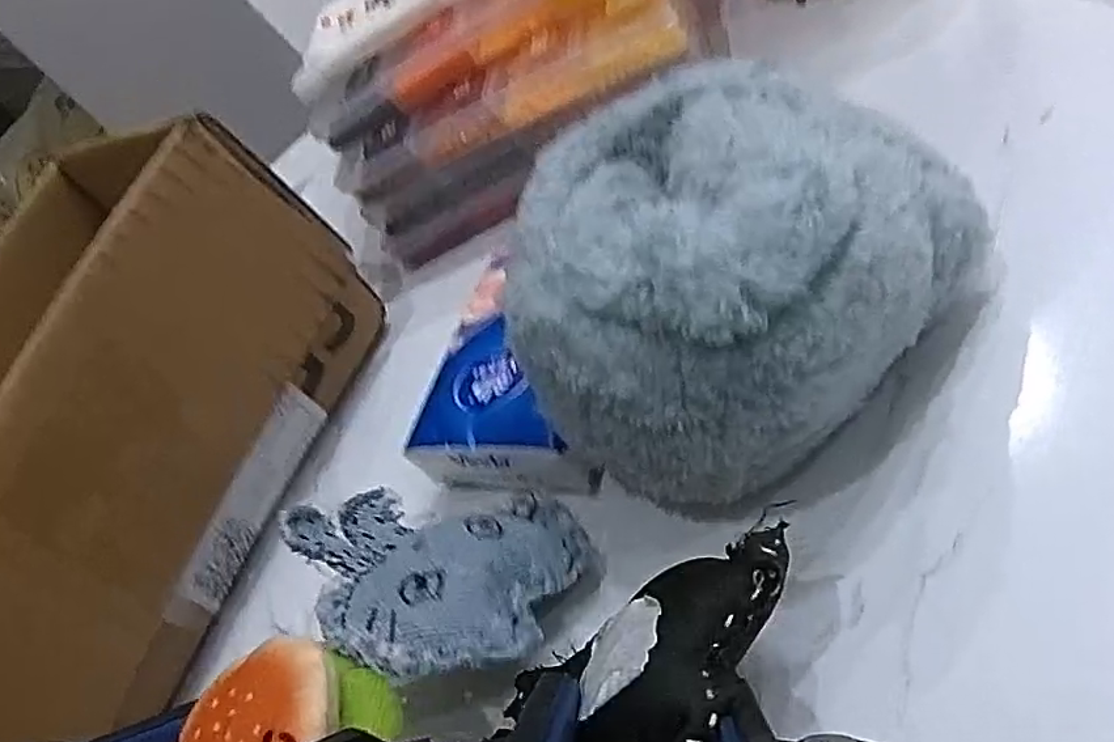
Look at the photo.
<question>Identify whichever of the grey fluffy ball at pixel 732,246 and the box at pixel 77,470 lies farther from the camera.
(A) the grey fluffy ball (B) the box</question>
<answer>(B)</answer>
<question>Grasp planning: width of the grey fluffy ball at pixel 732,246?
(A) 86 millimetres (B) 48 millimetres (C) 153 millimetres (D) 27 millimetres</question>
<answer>(A)</answer>
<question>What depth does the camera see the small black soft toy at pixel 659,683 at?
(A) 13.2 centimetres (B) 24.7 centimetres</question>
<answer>(A)</answer>
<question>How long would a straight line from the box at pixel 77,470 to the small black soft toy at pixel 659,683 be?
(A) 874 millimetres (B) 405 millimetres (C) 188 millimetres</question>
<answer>(C)</answer>
